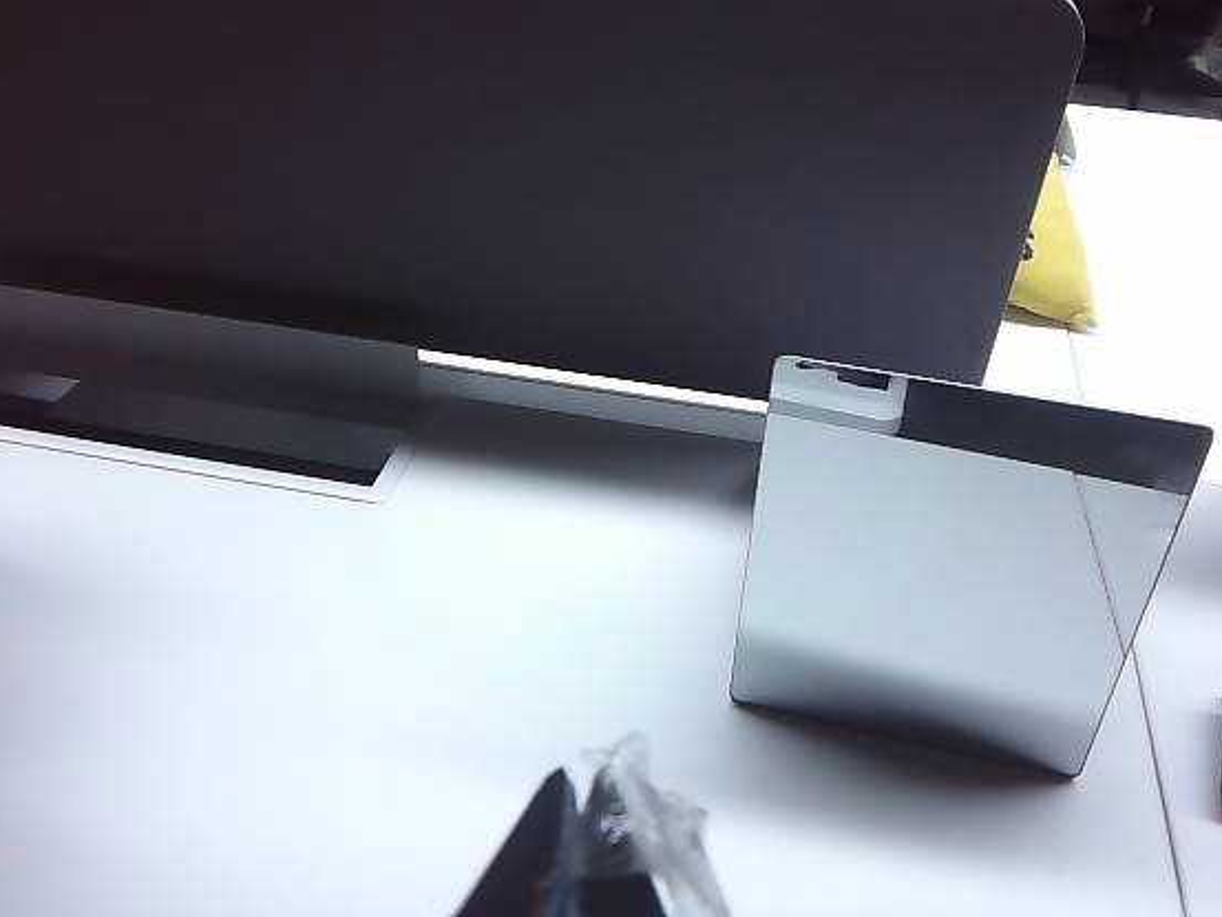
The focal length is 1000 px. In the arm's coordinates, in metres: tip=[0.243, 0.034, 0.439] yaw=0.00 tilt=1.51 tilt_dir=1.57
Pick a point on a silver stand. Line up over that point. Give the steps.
Silver stand: pixel (951, 564)
Spot straight below the gripper: below the picture
Offset right in the picture ≈ 0.151 m
Offset up in the picture ≈ 0.311 m
Picture right, in the arm's axes = (cos(yaw), sin(yaw)) = (cos(0.00), sin(0.00)) = (1.000, 0.000)
Picture up, in the arm's axes = (-sin(yaw), cos(yaw)) = (0.000, 1.000)
Move = offset right × picture right + offset up × picture up = 0.151 × (1.000, 0.000) + 0.311 × (0.000, 1.000) = (0.151, 0.311) m
Target = tip + move = (0.243, 0.034) + (0.151, 0.311) = (0.394, 0.345) m
Distance to move = √(0.151² + 0.311²) = 0.346 m
Lined up before the move (within 0.02 m)? 0.346 ≥ 0.02, so no
